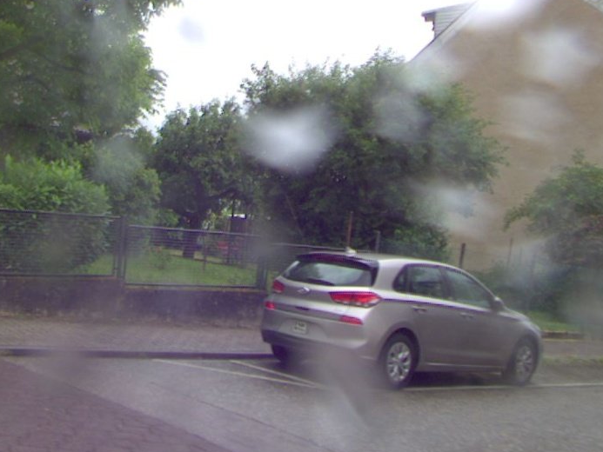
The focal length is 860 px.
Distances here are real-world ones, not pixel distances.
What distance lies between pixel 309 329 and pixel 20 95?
10.8 metres

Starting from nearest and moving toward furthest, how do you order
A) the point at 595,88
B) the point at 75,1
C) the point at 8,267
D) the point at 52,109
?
the point at 8,267 → the point at 75,1 → the point at 52,109 → the point at 595,88

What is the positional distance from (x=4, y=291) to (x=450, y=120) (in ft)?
36.6

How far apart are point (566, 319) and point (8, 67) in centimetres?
1506

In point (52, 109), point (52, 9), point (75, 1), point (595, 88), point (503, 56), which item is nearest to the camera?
point (75, 1)

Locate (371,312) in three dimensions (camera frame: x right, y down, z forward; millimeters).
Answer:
(727, 895, 9435)

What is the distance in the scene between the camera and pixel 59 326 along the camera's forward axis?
9.96m

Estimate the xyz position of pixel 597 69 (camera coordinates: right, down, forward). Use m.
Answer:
(8.25, -4.23, 25.10)

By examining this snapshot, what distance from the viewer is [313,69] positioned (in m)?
18.4

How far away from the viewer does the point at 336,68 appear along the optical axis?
20.9 m

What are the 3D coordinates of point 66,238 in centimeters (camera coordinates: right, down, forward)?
(-307, 16, 1096)

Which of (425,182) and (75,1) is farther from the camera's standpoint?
(425,182)

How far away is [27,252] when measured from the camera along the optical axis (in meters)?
10.6

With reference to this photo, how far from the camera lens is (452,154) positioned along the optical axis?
18.5 meters

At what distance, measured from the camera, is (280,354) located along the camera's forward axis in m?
10.6

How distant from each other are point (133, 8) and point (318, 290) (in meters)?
9.37

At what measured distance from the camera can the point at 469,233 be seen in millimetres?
27689

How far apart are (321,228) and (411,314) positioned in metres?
9.79

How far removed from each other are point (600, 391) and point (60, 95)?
47.2 ft

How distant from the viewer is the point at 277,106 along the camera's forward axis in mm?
18981

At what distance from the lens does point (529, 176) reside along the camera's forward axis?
26.4 m

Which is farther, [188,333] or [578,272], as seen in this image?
[578,272]

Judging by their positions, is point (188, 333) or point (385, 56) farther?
point (385, 56)
